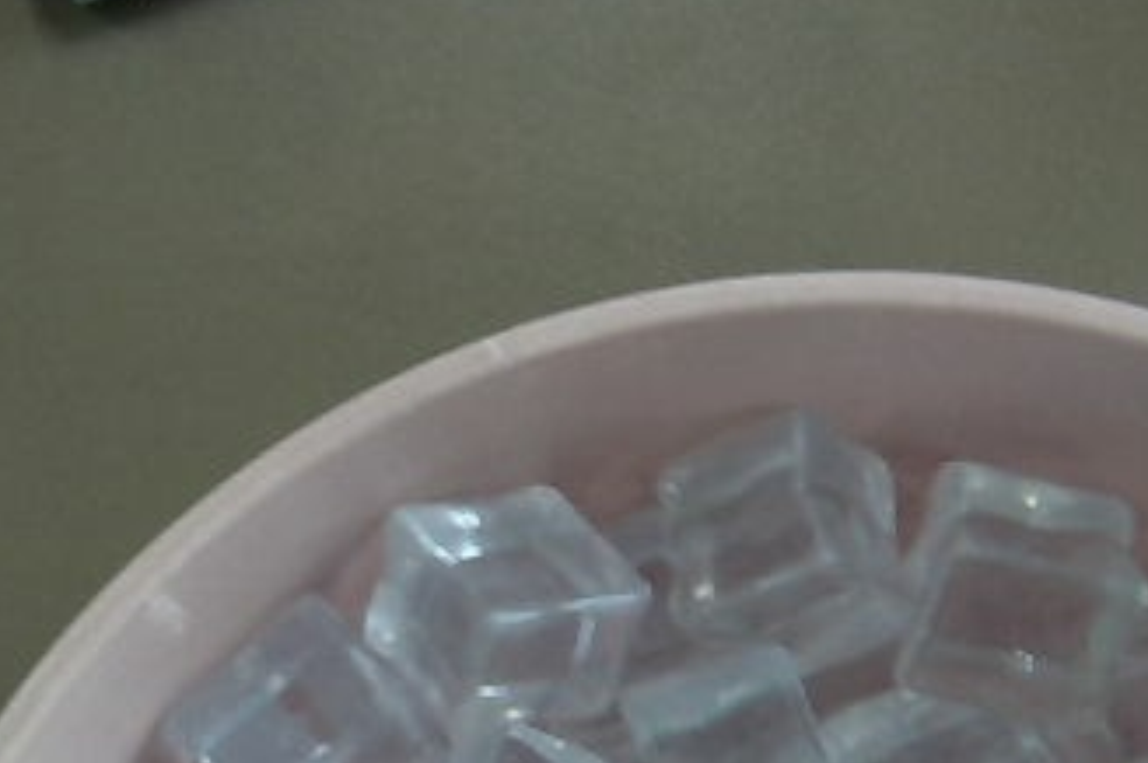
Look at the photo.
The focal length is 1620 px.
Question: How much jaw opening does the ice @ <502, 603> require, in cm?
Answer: Approx. 3.1 cm

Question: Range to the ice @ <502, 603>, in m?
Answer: Approx. 0.180 m

